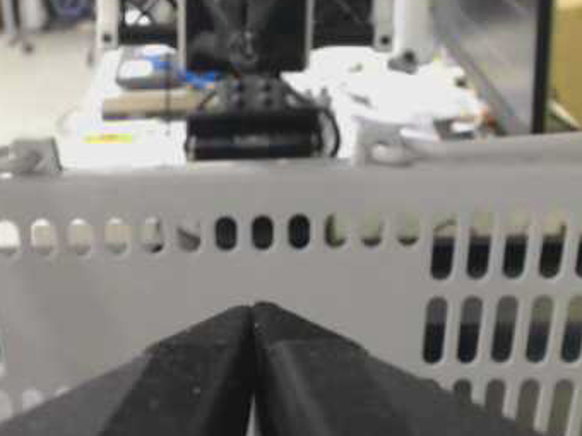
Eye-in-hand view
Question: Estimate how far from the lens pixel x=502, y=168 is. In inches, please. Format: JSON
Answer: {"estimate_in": 16.0}

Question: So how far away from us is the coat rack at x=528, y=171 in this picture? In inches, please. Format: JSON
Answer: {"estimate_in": null}

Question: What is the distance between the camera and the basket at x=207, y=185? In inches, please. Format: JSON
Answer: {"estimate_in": 16.0}

